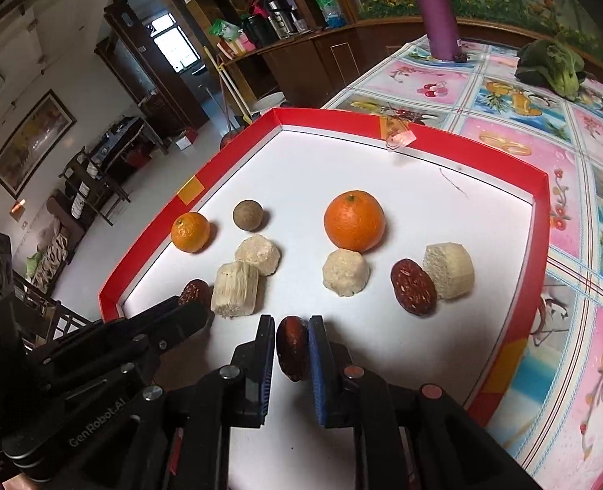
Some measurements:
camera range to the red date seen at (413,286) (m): 0.107
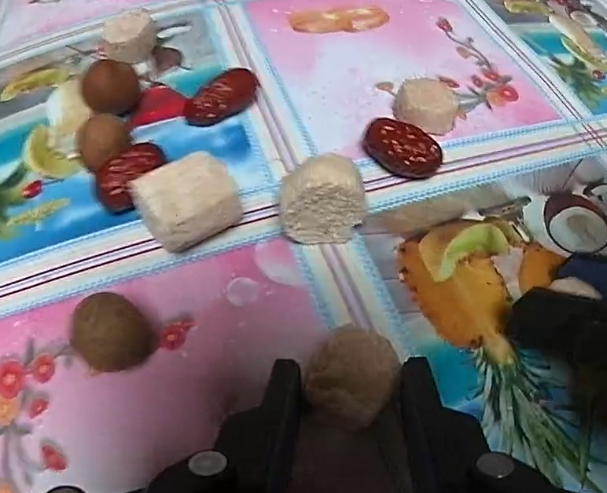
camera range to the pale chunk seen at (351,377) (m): 0.105
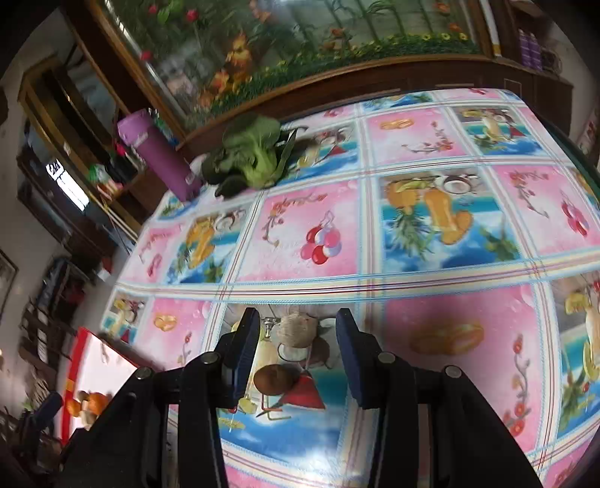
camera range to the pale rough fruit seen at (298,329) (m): 0.147
